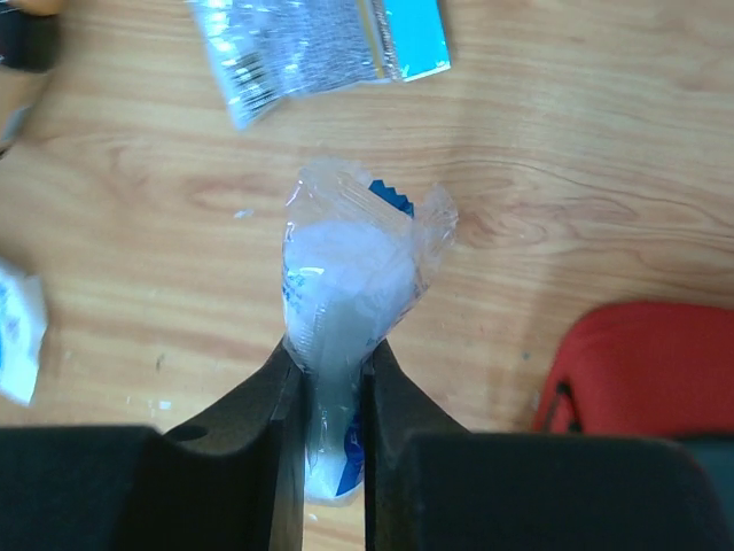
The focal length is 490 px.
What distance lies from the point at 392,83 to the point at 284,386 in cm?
15.3

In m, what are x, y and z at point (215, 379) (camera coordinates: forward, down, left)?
(0.300, 0.063, 0.093)

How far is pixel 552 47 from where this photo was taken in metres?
0.190

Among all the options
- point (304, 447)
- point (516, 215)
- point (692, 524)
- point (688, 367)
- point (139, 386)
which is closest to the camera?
point (692, 524)

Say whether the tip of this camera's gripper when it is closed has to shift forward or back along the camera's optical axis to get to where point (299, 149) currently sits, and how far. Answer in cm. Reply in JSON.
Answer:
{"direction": "forward", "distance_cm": 7.7}

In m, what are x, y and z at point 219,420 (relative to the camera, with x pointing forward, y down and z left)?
(0.079, 0.023, 0.024)

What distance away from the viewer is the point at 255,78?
199mm

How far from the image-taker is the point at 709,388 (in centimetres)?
17.1

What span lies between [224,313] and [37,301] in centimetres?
11.3

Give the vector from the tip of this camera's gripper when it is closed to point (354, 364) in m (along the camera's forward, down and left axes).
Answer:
(-0.032, 0.002, -0.005)

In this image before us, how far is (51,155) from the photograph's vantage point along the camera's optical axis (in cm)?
25.1

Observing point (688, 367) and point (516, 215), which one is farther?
point (516, 215)

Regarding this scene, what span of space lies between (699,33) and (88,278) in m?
0.315

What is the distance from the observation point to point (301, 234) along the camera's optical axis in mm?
125

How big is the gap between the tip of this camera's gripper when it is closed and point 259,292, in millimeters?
126

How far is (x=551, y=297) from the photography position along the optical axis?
23.6 centimetres

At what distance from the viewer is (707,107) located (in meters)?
0.190

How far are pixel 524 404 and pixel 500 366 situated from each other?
0.090 feet

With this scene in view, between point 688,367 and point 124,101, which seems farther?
point 124,101

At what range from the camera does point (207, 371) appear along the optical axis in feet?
0.977

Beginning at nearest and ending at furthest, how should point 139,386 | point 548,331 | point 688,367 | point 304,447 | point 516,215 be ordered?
point 304,447 < point 688,367 < point 516,215 < point 548,331 < point 139,386

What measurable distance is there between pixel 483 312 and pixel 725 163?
11.7 cm

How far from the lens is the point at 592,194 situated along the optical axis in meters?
0.212

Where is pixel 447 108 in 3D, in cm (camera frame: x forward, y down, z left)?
(20.7, -7.0, -3.4)

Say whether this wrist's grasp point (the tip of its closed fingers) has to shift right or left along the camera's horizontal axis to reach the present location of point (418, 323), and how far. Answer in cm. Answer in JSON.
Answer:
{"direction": "right", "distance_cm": 3.5}

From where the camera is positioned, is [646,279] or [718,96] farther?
[646,279]

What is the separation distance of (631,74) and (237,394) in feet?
0.615
